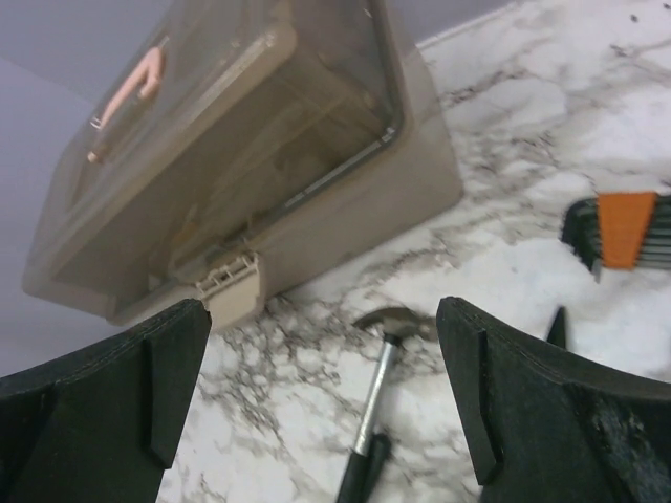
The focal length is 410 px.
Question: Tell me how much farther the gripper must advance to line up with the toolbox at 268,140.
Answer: 14.2 centimeters along the approach axis.

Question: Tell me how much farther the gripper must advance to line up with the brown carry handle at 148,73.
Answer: 25.2 centimeters along the approach axis.

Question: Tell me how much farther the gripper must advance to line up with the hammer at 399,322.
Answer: 9.0 centimeters along the approach axis.

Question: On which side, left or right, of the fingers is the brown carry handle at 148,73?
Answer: Should be left.

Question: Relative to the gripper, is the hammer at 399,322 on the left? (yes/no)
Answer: No.

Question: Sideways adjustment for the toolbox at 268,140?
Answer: Something like 3.7 centimeters to the left.

